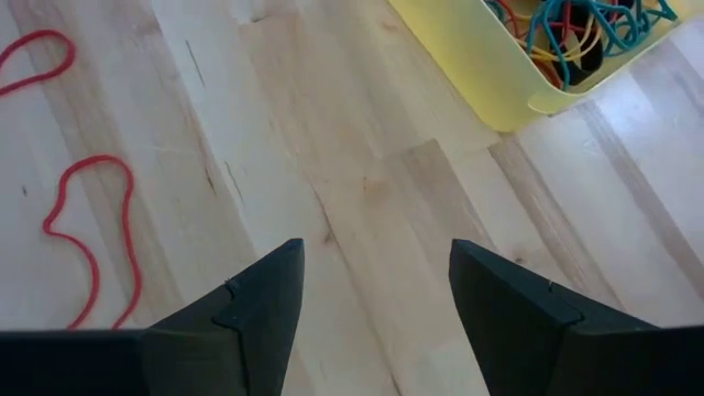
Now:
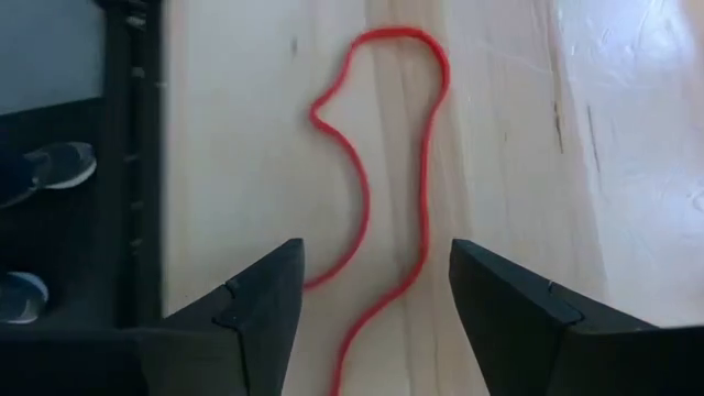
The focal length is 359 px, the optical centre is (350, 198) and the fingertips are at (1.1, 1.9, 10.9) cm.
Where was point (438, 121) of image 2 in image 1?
[132, 205]
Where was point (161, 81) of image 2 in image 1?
out of view
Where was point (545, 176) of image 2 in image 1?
[209, 216]
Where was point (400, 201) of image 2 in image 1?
[119, 265]
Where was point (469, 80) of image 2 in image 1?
[146, 173]
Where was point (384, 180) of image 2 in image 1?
[106, 256]
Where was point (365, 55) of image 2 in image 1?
[76, 179]
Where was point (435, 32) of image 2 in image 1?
[118, 150]
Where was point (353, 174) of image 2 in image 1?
[85, 258]
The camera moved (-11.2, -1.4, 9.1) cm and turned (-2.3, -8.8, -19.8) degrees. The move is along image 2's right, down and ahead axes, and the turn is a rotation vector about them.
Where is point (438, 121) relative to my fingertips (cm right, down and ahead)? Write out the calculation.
In image 1: (132, 205)
Lens distortion: small
With the camera's turn undone = (132, 205) rotated by (2.3, 8.8, 19.8) degrees = (212, 131)
Parallax in x = 212 - 438 = -226 px
Pixels from centre = 212 - 350 = -138 px
Depth = (focal length × move right - pixels from centre × move ahead) / parallax = (359 × (-11.2) - (-138) × 9.1) / (-226) = (-4020.8 - (-1255.8)) / (-226) = -2765 / (-226) = 12.2 cm
Right of the camera = (x - centre x) × depth / focal length = (438 - 350) × 12.2 / 359 = 3.0 cm
Down from the camera = (y - centre y) × depth / focal length = (121 - 198) × 12.2 / 359 = -2.6 cm
Offset = (right, down, depth) - fingertips = (3.0, -2.6, 12.2) - (1.1, 1.9, 10.9) = (1.9, -4.5, 1.3) cm
Between the fingers? no
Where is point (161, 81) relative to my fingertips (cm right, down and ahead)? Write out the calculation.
In image 1: out of view, so can't triangulate
Estimated depth ≈ 11.5 cm
Right of the camera = (x - centre x) × depth / focal length = (161 - 350) × 11.5 / 359 = -6.1 cm
Down from the camera = (y - centre y) × depth / focal length = (81 - 198) × 11.5 / 359 = -3.7 cm
Offset = (right, down, depth) - fingertips = (-6.1, -3.7, 11.5) - (1.1, 1.9, 10.9) = (-7.2, -5.6, 0.6) cm
Between the fingers? no
